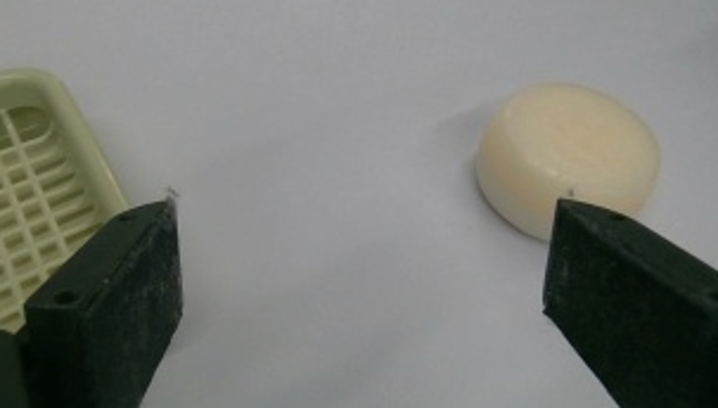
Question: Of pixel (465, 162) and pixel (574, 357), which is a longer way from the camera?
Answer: Pixel (465, 162)

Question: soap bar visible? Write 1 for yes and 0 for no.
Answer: 1

